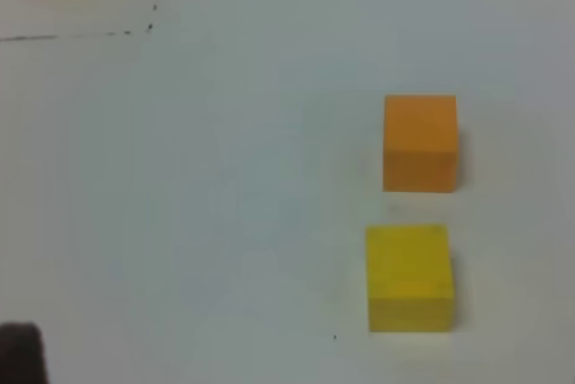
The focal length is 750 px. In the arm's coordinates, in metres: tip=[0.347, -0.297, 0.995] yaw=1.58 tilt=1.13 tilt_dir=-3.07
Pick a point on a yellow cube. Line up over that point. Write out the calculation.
Yellow cube: at (410, 277)
Spot straight below the gripper: below the image
Gap right in the image ≈ 0.042 m
Gap up in the image ≈ 0.139 m
Image right, in the arm's axes = (cos(yaw), sin(yaw)) = (cos(1.58), sin(1.58)) = (-0.009, 1.000)
Image up, in the arm's axes = (-sin(yaw), cos(yaw)) = (-1.000, -0.009)
Move = gap right × image right + gap up × image up = 0.042 × (-0.009, 1.000) + 0.139 × (-1.000, -0.009) = (-0.139, 0.041) m
Goal = tip + move = (0.347, -0.297) + (-0.139, 0.041) = (0.208, -0.256) m
Distance to move = √((-0.139)² + 0.041²) = 0.145 m
Already lined up (within 0.02 m)? 0.145 ≥ 0.02, so no
